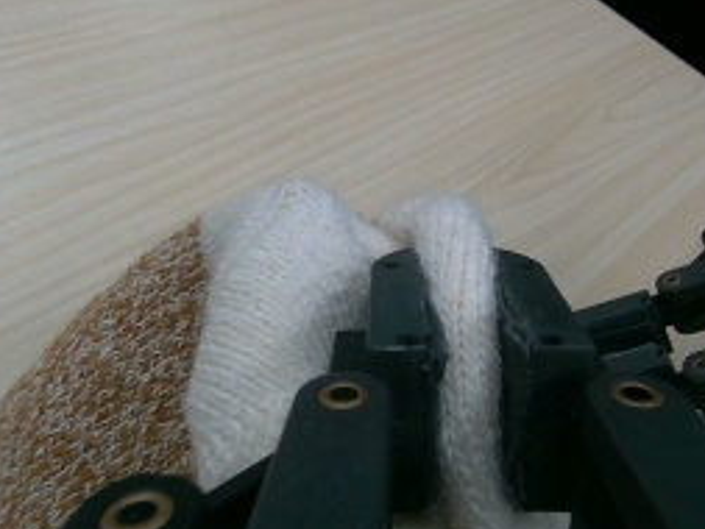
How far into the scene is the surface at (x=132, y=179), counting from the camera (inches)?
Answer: 9.6
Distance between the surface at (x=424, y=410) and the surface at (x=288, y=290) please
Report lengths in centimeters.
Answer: 3.6
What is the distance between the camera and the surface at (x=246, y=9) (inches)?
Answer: 13.1
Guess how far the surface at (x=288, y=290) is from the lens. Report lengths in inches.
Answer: 4.1
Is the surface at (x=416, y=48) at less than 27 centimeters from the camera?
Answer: No
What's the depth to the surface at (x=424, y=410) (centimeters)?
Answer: 7.8
